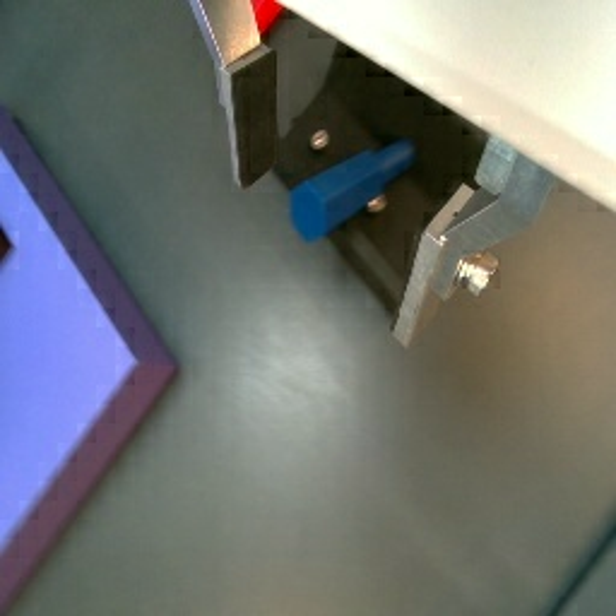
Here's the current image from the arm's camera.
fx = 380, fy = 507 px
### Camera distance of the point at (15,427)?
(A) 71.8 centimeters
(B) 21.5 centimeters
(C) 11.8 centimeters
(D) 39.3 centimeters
(B)

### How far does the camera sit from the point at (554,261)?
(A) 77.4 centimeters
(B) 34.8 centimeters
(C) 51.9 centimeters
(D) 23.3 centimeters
(D)

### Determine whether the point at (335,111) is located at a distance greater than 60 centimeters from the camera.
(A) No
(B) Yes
(A)

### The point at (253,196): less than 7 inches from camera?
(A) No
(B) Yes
(A)

